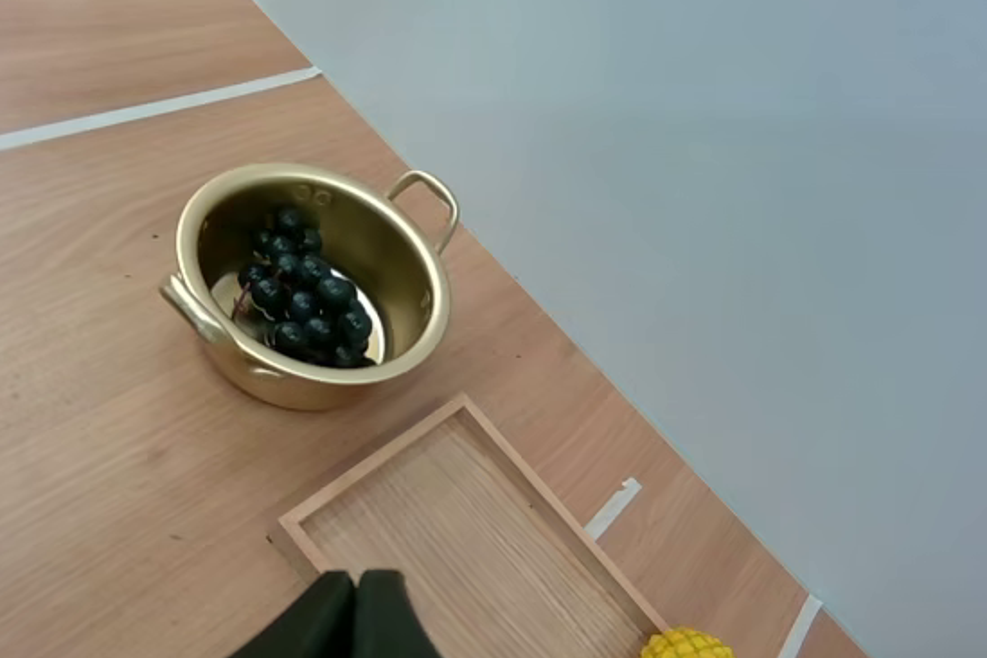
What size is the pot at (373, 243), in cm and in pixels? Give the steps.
Physical span ≈ 15.9 cm
Edge pixels: (300, 409), (314, 168)
Span in the image = √((314 − 300)² + (409 − 168)²) = 241 px
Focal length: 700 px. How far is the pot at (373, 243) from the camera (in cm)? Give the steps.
Distance from the camera = focal length × physical span / span in the image = 700 × 15.9 / 241 = 46.2 cm
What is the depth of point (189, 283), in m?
0.368
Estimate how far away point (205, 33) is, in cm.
58.7
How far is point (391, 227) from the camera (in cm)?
46.6
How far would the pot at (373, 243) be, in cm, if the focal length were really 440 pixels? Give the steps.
Distance from the camera = focal length × physical span / span in the image = 440 × 15.9 / 241 = 29.0 cm
